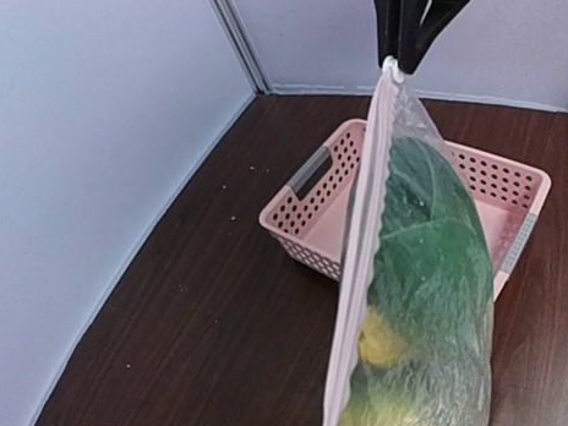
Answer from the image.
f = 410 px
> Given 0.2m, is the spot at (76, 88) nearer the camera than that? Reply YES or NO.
NO.
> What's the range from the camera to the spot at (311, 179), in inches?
21.6in.
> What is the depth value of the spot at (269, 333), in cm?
49.5cm.
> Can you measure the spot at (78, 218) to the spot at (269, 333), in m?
0.375m.
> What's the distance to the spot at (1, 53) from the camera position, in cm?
47.8cm.
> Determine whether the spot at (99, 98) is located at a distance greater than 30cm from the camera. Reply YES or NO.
YES.
